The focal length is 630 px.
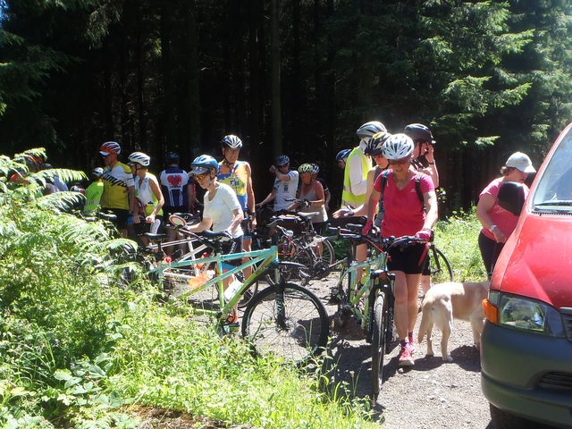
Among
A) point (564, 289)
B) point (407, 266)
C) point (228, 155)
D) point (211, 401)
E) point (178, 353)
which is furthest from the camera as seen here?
point (228, 155)

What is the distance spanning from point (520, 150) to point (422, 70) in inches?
248

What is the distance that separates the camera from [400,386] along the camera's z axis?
552cm

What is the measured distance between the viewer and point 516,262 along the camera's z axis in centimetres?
390

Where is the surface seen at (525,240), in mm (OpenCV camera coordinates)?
(1558, 171, 4059)

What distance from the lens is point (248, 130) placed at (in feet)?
95.1

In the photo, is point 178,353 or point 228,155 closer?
point 178,353

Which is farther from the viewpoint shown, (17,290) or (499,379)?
(17,290)

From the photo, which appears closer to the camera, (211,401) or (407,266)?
(211,401)

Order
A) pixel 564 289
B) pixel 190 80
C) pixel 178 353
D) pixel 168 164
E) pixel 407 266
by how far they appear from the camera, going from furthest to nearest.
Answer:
pixel 190 80 → pixel 168 164 → pixel 407 266 → pixel 178 353 → pixel 564 289

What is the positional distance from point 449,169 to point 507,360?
70.0 ft

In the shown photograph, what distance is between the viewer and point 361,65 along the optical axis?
59.5 feet

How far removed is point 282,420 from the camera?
3971mm

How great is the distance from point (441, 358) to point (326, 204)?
7.01m

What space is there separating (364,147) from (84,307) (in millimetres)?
4118

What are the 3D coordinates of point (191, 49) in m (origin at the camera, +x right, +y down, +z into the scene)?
(-3.02, -5.28, 20.02)

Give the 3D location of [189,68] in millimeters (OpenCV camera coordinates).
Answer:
(-3119, -4700, 20109)

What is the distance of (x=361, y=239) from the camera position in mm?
5953

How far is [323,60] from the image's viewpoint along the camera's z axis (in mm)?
20188

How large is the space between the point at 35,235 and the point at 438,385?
3629 mm

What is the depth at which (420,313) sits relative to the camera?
790 cm

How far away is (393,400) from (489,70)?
1751cm

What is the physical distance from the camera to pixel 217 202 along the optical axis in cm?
714
